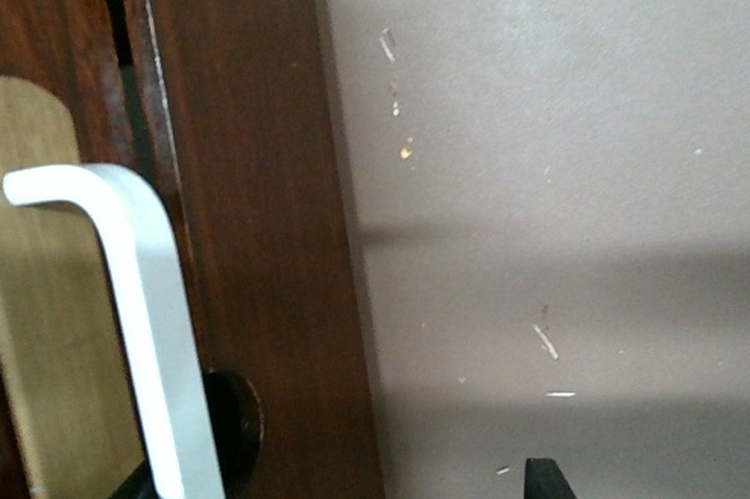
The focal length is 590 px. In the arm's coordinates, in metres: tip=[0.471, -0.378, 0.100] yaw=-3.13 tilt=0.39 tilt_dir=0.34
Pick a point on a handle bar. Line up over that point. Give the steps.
Handle bar: at (143, 334)
Going straight down, the gripper lands at: (456, 338)
Gap right in the image ~ -0.025 m
Gap up in the image ~ 0.053 m
Image right, in the arm's axes = (cos(yaw), sin(yaw)) = (cos(-3.13), sin(-3.13)) = (-1.000, -0.012)
Image up, in the arm's axes = (-sin(yaw), cos(yaw)) = (0.012, -1.000)
Move = gap right * image right + gap up * image up = -0.025 * (-1.000, -0.012) + 0.053 * (0.012, -1.000) = (0.026, -0.053) m
Goal = tip + move = (0.471, -0.378) + (0.026, -0.053) = (0.497, -0.431) m
Length of the move = sqrt(0.026**2 + (-0.053)**2) = 0.059 m
Lined up before the move (within 0.02 m)? 0.059 >= 0.02, so no
